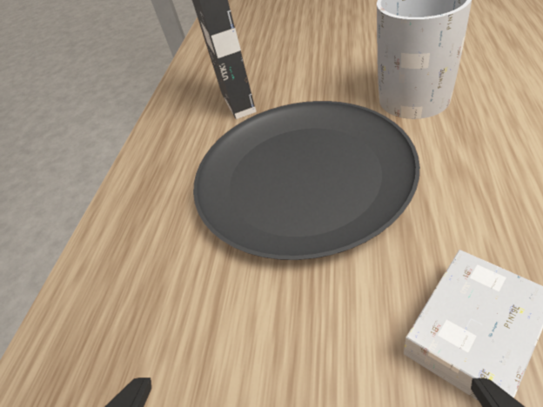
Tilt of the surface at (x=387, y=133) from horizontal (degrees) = 27
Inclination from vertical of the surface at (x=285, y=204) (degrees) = 90
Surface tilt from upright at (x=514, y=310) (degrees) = 90
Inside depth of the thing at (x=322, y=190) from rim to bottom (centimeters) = 1.6
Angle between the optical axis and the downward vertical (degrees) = 44
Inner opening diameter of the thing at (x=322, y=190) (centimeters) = 23.6
